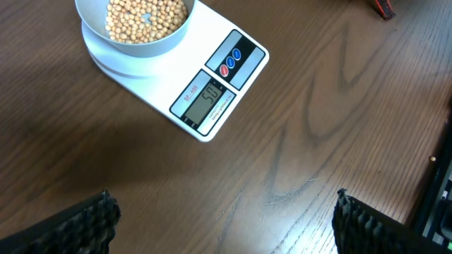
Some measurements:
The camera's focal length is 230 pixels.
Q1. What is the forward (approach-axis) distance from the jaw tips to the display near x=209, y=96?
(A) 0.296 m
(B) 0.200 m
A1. B

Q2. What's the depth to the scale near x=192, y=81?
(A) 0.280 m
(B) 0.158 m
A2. A

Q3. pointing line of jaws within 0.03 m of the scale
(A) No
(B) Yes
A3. A

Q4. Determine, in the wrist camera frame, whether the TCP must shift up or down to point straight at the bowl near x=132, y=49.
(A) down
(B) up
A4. B

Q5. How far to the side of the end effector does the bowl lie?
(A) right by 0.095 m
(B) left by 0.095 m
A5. B

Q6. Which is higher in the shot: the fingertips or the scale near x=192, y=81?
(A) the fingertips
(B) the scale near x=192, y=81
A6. B

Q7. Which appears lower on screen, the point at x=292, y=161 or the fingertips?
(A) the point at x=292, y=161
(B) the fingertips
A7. B

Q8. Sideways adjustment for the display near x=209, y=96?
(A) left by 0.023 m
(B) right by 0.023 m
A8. A

